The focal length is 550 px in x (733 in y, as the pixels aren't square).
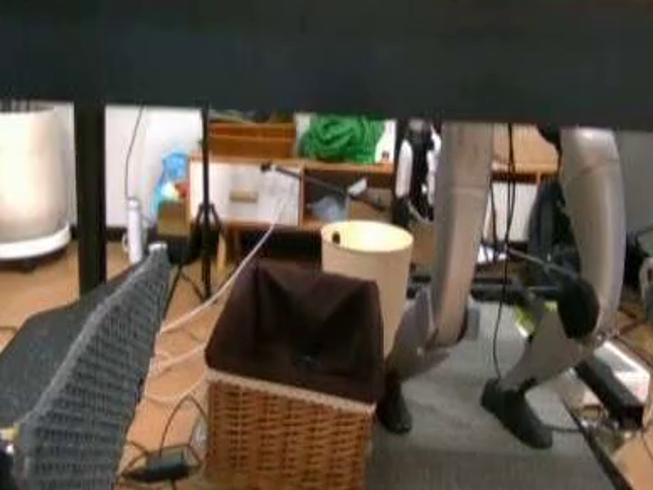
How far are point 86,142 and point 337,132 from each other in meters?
1.44

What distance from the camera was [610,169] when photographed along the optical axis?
100.8 cm

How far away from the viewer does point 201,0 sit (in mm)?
207

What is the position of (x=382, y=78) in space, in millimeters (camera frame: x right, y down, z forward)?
(23, -49, 214)

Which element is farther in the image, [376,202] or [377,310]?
[376,202]

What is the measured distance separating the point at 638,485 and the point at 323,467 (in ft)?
2.80

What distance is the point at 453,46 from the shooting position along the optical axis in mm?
209

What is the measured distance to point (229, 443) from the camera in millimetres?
988

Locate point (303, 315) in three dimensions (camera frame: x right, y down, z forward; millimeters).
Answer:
(-53, 129, 1325)

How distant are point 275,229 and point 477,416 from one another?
1.28 metres

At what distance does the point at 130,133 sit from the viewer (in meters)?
2.58

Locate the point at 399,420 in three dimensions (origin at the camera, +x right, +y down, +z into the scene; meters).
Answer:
(0.171, 0.302, 1.240)

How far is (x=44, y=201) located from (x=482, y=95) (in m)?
2.43

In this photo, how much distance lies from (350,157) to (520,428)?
1.27 m

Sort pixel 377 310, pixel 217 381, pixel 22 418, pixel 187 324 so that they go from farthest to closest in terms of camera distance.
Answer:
pixel 187 324
pixel 377 310
pixel 217 381
pixel 22 418

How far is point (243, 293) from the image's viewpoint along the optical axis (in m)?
1.18

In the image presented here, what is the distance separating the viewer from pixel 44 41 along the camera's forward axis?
21.2 centimetres

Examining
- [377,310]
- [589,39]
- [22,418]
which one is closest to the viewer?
[22,418]

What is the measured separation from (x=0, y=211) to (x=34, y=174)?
0.17 metres

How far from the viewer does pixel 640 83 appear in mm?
213

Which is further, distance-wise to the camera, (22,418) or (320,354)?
(320,354)

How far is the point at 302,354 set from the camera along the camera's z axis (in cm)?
134.0

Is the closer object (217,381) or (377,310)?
(217,381)
